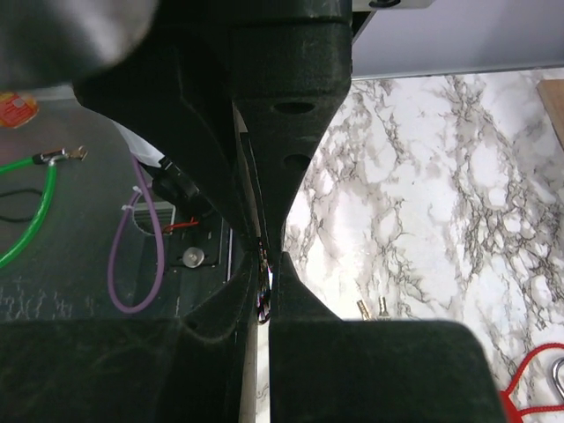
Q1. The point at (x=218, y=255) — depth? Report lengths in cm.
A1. 48 cm

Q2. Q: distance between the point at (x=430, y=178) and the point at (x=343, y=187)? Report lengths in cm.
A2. 13 cm

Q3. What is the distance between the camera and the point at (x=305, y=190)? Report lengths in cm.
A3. 52 cm

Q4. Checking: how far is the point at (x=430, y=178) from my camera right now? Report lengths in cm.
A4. 51 cm

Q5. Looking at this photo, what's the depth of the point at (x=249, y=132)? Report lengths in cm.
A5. 9 cm

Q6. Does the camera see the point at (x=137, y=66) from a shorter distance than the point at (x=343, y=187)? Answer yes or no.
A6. yes

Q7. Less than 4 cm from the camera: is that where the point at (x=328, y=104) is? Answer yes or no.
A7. no

